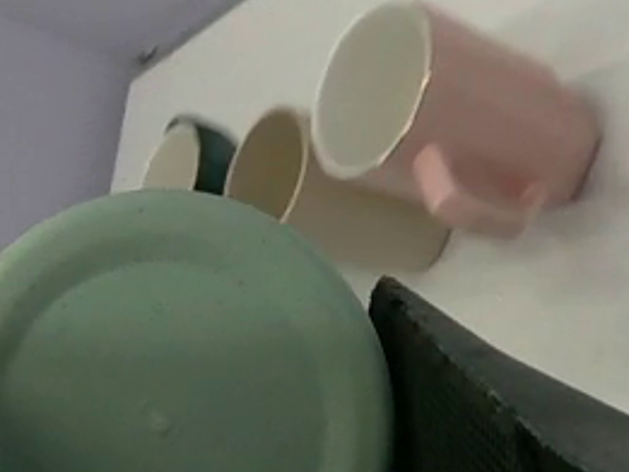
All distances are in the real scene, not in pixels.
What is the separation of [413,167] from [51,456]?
302 mm

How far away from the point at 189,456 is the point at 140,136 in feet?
2.81

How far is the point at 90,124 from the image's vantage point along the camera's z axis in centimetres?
102.0

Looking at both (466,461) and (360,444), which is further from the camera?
(360,444)

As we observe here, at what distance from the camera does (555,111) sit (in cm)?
42.9

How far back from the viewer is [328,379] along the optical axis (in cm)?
12.1

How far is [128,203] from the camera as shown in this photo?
12.4cm

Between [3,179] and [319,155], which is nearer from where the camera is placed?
[319,155]

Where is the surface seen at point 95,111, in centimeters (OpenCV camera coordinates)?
(-24.3, -13.7, 102.6)

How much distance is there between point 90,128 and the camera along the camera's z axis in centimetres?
101.8

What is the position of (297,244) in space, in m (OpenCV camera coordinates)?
(-0.002, 0.001, 0.126)

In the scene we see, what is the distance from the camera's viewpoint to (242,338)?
0.12 meters

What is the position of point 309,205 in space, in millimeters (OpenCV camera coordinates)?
(-3, -15, 467)

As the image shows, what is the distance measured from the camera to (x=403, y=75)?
451 millimetres

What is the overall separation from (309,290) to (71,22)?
921 millimetres

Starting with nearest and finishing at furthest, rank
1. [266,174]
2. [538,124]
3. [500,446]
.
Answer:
[500,446], [538,124], [266,174]

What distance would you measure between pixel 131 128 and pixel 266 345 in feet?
2.92

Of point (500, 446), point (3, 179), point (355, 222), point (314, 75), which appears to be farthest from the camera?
point (3, 179)

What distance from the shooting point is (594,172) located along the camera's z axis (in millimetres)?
456

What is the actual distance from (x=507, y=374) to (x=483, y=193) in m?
0.30

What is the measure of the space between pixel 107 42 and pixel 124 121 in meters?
0.09

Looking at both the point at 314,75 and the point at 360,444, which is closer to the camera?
the point at 360,444

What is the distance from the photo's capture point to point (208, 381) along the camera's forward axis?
11.9 centimetres
